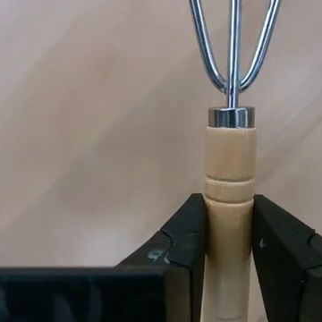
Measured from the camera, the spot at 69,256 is 6.0 inches away.
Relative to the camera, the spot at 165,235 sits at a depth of 2.9 inches.
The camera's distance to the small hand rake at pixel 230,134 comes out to 3.5 inches.
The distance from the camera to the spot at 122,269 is 1.5 inches.
